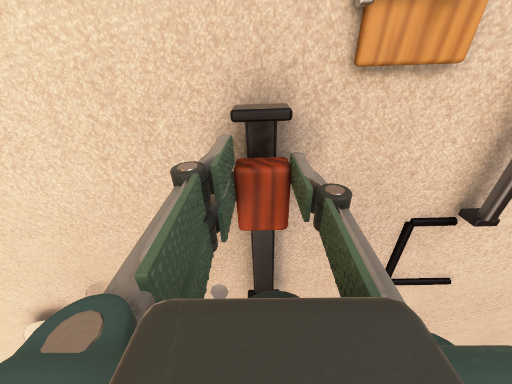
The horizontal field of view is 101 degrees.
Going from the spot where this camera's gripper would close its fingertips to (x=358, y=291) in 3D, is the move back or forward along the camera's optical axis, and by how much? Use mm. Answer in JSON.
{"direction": "back", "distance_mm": 100}

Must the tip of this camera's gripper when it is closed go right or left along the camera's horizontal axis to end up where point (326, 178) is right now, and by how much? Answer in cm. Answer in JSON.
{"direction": "right", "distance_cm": 7.5}

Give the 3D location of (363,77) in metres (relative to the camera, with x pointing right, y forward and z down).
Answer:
(0.096, 0.188, -0.102)

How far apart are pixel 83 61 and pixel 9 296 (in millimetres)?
439

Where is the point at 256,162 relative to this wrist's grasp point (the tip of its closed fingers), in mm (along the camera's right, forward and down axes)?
(-5, 11, -14)

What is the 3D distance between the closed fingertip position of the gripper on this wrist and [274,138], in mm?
46

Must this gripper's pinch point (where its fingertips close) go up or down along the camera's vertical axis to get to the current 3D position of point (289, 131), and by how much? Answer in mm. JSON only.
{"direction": "up", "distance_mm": 49}

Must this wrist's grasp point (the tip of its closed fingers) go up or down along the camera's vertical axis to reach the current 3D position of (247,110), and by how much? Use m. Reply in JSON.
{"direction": "up", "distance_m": 0.052}

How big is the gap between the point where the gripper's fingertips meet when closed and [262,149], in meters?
0.040

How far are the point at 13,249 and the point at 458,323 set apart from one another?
2.485ft

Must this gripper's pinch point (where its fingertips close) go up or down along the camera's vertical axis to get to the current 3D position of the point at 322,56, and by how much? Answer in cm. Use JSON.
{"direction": "up", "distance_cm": 10.4}

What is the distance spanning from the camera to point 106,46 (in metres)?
0.181

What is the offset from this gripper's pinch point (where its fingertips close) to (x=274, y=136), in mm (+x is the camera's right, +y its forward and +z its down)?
(12, 21, -40)

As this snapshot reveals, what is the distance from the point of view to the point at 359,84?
191mm

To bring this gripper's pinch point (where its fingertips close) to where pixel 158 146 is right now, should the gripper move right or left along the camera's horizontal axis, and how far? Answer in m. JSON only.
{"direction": "left", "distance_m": 0.110}

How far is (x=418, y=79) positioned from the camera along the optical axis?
0.620ft

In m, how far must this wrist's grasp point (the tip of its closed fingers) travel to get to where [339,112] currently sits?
0.103

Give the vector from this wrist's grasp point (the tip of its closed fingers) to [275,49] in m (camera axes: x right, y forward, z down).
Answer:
(0.011, 0.004, -0.109)

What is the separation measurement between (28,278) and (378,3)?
56.4cm

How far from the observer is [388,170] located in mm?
235
